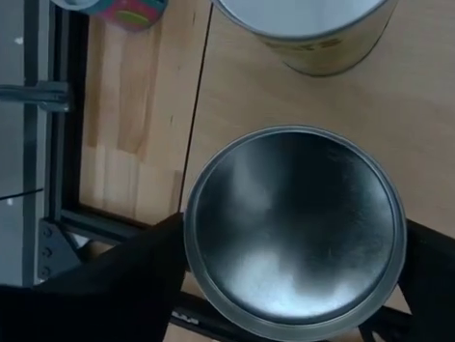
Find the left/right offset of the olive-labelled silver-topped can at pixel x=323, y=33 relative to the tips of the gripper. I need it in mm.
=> 6mm to the right.
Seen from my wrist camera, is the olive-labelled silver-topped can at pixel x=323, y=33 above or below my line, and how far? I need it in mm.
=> 63mm up.
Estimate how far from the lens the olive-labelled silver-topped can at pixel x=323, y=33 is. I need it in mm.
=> Around 85mm.
